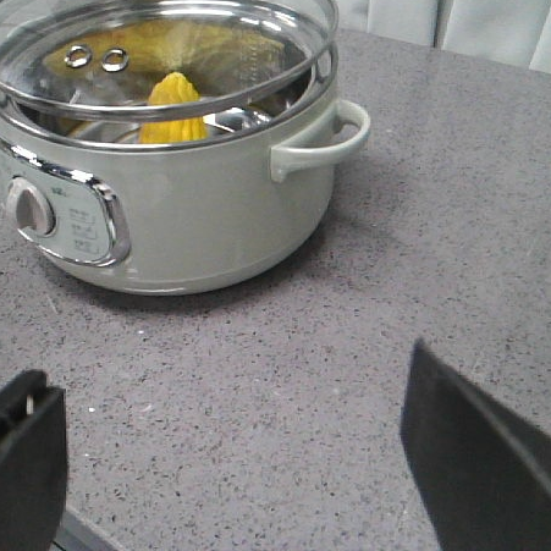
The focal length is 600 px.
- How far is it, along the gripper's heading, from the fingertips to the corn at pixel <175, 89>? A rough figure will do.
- 370 mm
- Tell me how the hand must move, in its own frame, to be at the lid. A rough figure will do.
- Left 117 mm, then up 50 mm, then forward 382 mm
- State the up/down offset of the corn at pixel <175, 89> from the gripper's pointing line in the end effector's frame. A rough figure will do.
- Up 20 mm
